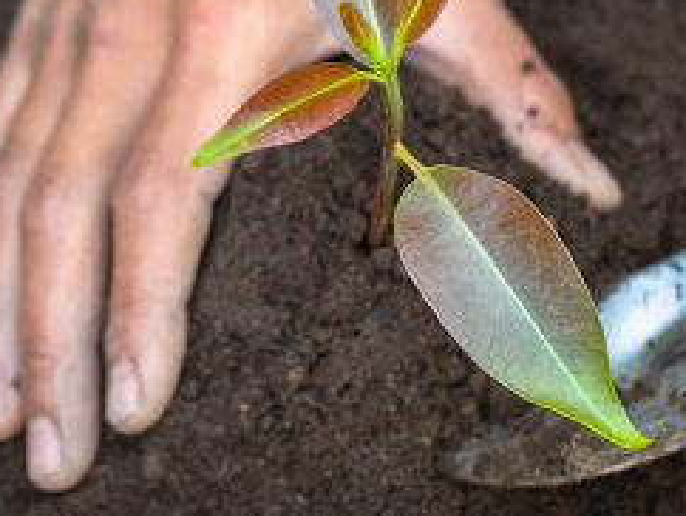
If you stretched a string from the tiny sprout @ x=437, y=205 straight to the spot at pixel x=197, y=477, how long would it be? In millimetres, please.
95 millimetres.
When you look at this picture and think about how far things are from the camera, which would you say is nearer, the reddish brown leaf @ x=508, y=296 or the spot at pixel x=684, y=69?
The reddish brown leaf @ x=508, y=296.
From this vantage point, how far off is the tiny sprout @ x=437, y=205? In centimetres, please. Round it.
44 centimetres.
